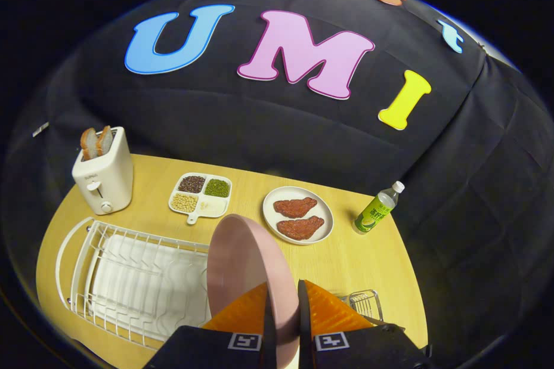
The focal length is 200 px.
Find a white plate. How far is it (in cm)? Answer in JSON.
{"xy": [288, 192], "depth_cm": 57.9}
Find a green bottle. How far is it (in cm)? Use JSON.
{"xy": [383, 203], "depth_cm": 48.2}
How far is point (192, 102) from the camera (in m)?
0.46
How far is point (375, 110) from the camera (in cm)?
56.7
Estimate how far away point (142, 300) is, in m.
0.24
